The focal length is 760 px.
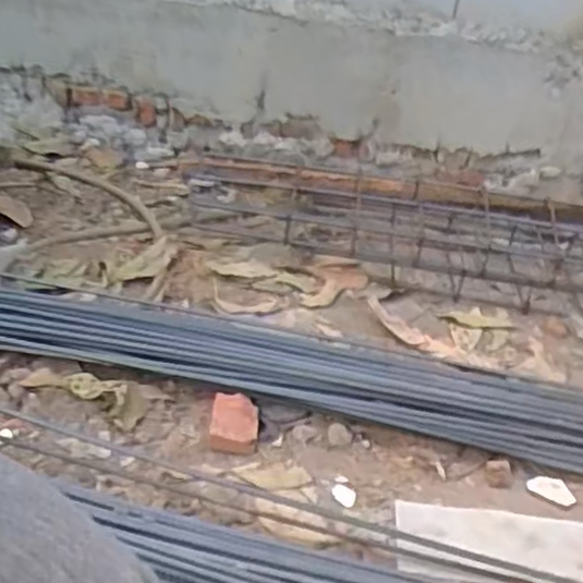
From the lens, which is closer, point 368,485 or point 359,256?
point 368,485

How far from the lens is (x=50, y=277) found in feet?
4.561

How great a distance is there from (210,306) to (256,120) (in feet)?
1.749

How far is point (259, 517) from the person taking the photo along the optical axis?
3.608ft

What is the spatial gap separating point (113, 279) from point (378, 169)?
737mm

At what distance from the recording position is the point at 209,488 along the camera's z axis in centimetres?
110.4

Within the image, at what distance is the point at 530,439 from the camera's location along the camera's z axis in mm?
1270

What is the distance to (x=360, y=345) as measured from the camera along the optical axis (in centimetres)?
141.6

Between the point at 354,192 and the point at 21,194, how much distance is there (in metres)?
0.718

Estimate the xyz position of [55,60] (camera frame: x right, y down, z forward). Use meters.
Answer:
(-0.520, -0.508, 1.652)

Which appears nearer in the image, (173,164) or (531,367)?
(531,367)

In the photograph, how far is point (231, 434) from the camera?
1211 millimetres

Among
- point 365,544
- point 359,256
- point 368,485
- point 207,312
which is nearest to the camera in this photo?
point 365,544

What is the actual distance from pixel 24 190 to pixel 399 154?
856 millimetres

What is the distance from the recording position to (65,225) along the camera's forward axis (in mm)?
1517

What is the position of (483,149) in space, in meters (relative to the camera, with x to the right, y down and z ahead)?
(0.453, -0.335, 1.786)

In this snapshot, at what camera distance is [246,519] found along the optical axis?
1.096 meters

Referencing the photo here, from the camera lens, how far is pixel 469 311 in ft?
5.239

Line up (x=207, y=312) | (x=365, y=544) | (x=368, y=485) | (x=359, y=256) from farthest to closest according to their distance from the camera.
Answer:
(x=359, y=256)
(x=207, y=312)
(x=368, y=485)
(x=365, y=544)

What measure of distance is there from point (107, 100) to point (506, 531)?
4.049 ft

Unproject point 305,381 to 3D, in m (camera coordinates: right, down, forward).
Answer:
(0.023, 0.150, 1.273)

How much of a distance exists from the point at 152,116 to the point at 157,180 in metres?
0.173

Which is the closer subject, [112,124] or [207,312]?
[207,312]
